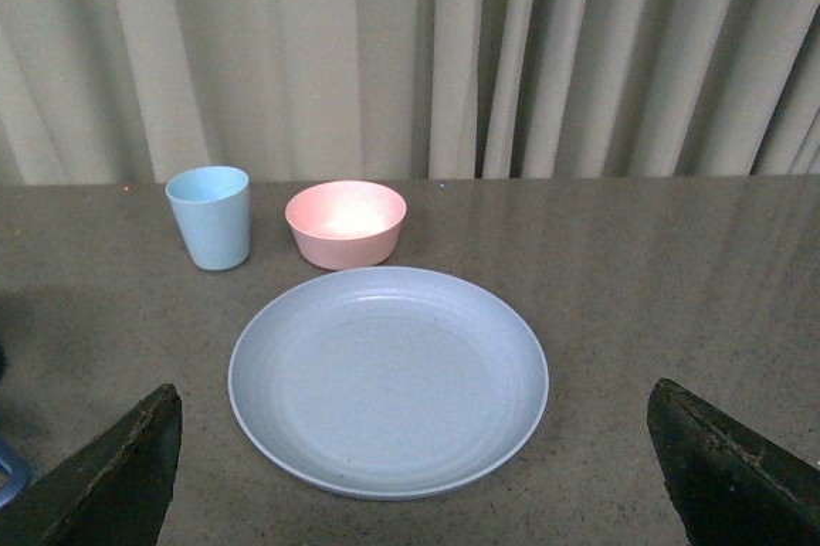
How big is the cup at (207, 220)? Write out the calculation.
Physical span ≈ 10.3 cm
Opposite edges: (207, 166), (207, 270)
Apparent span = 270 - 166 = 104 px
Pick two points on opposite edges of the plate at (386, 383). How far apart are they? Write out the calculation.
Physical span ≈ 21.9 cm
Opposite edges: (229, 382), (548, 382)
Apparent span = 548 - 229 = 319 px
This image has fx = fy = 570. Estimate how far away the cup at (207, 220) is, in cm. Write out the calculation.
Distance = focal length × physical span / apparent span = 570 × 10.3 / 104 = 56.5 cm
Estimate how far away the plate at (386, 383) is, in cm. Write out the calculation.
Distance = focal length × physical span / apparent span = 570 × 21.9 / 319 = 39.1 cm
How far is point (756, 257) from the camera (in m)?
0.567
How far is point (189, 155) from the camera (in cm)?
70.0
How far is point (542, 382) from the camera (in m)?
0.385
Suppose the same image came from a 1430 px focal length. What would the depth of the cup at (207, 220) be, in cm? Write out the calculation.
Distance = focal length × physical span / apparent span = 1430 × 10.3 / 104 = 141.6 cm
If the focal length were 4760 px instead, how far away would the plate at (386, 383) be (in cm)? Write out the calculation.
Distance = focal length × physical span / apparent span = 4760 × 21.9 / 319 = 326.8 cm
